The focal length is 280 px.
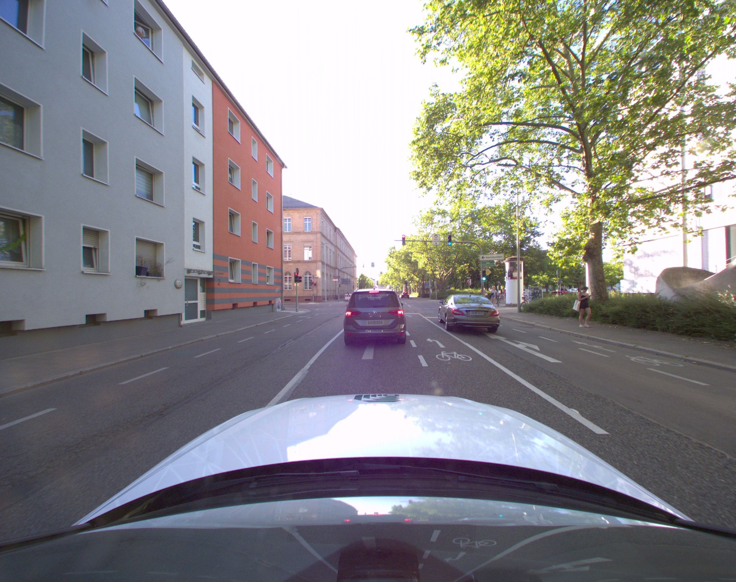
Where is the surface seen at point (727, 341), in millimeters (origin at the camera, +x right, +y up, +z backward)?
(9118, -1317, -7085)

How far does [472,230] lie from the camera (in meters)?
48.2

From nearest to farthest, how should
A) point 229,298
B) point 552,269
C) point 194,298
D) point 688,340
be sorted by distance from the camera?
1. point 688,340
2. point 194,298
3. point 229,298
4. point 552,269

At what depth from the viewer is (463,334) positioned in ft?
31.6

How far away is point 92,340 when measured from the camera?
322 inches

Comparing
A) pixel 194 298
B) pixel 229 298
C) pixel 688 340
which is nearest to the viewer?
pixel 688 340

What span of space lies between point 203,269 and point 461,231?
36884 millimetres

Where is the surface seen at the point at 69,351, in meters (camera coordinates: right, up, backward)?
(-7.92, -1.60, -7.18)

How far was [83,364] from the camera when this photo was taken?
19.8 ft

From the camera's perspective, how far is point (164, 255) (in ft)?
35.2

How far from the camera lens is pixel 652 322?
9.20 meters

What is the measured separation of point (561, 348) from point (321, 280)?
116ft

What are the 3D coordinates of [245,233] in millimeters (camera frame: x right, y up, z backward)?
(-7942, 3440, -17131)

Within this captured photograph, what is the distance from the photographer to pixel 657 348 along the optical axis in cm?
706

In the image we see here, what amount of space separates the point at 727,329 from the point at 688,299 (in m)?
1.16

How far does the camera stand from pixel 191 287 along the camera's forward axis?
12930 millimetres

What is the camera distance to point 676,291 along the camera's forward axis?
8868 mm

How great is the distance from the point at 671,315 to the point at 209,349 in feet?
45.4

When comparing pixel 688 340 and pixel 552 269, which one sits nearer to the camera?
pixel 688 340

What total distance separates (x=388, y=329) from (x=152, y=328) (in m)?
9.18

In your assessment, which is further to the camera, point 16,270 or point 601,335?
point 601,335

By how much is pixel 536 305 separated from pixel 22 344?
66.9 ft

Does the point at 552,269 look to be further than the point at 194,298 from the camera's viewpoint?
Yes
